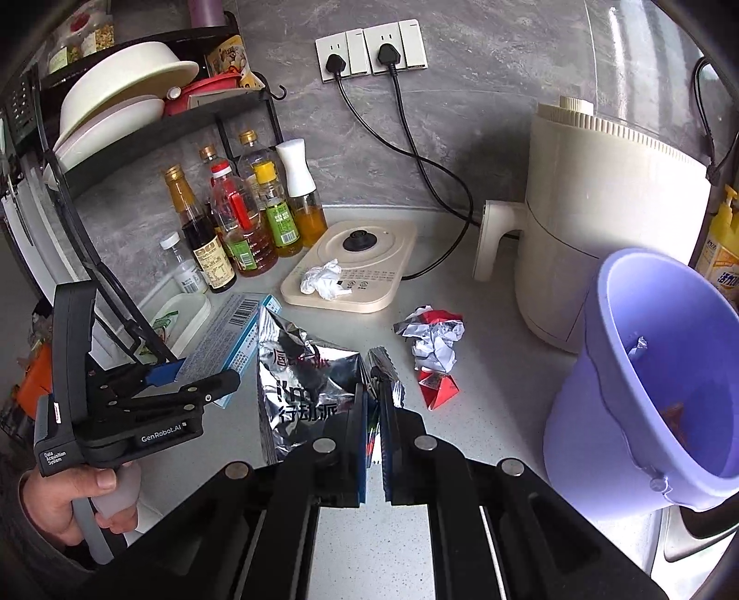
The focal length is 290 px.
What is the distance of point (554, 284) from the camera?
0.781 ft

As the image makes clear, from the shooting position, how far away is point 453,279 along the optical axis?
39.7cm

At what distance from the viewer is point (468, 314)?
0.345 m

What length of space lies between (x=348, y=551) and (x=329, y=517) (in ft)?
0.120

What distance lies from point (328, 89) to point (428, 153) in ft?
0.677

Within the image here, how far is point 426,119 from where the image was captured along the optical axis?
35.5 cm

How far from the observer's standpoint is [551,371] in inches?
10.36

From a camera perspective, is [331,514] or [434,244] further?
[434,244]

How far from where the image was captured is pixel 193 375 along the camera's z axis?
202mm

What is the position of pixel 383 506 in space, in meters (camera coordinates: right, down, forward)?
(0.012, 0.162, 0.203)

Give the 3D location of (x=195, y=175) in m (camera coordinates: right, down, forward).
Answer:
(-0.359, -0.292, 0.451)

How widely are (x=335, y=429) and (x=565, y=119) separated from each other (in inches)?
10.46

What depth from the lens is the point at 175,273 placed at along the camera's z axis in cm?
44.4

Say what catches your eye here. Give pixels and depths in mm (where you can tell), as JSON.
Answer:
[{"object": "purple bin", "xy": [646, 415]}, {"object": "black dish rack", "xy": [166, 132]}, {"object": "cream air fryer", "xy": [600, 221], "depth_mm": 164}, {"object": "white tissue wad", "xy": [323, 279], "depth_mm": 361}, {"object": "crumpled red-and-white wrapper", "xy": [434, 341], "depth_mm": 276}, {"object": "crumpled silver snack bag", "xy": [305, 387]}]

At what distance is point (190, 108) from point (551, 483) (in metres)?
0.598

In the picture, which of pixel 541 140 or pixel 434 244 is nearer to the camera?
pixel 541 140

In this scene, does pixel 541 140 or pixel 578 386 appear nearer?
pixel 578 386

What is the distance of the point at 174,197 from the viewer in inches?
13.85
